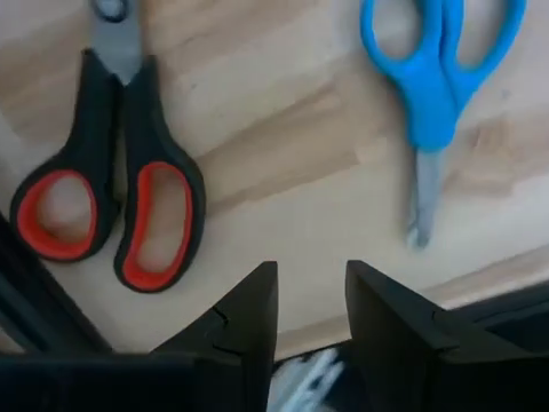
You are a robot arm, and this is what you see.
[request] Along the viewing direction, how far away is the spot at [356, 280]? No need to be exact. Reply in plain English.
[reply] About 9cm from the camera.
[request] Is the camera closer to the spot at [136, 340] than to the spot at [539, 128]? (yes/no)
[reply] No.
[request] I'd like the distance from the camera to the spot at [522, 126]. No need to be exact. Reply in plain English.
[reply] It's roughly 16cm from the lens.
[request] How much distance separates the camera from the spot at [451, 196]? No need to be exact. Reply in plain English.
[reply] Its depth is about 18cm.
[request] The spot at [114, 334] closer than the spot at [412, 301]? (yes/no)
[reply] No.
[request] how far is it the spot at [539, 128] to the spot at [356, 280]
No need to be exact. Reply in plain English.
[reply] About 13cm, straight-line.
[request] Please estimate how far the spot at [412, 301] lies from the spot at [451, 196]. No need to be exact. Reply in plain English.
[reply] Somewhere around 12cm.
[request] The spot at [522, 126] is how far from the spot at [114, 334]? No need to be exact. Reply in plain English.
[reply] Roughly 23cm.
